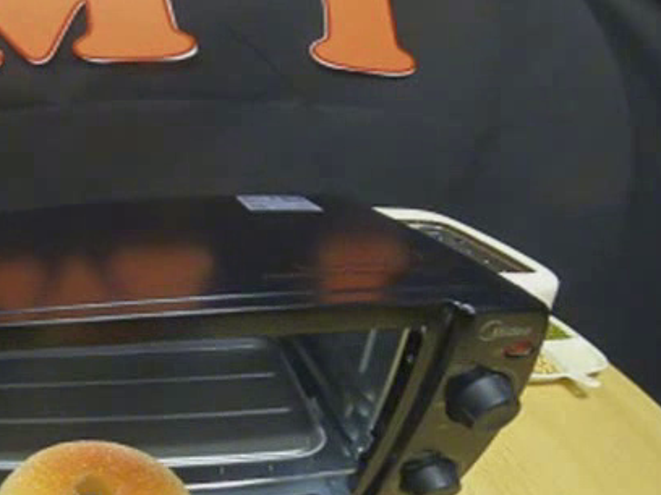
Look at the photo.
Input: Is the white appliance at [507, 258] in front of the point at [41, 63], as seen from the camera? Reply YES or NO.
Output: YES
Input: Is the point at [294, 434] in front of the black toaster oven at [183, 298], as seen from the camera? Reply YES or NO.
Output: NO
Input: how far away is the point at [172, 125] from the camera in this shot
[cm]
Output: 80.6 centimetres
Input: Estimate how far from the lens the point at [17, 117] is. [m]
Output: 0.712 metres
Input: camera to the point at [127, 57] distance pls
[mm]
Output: 741 millimetres
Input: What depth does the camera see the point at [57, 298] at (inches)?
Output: 8.2 inches
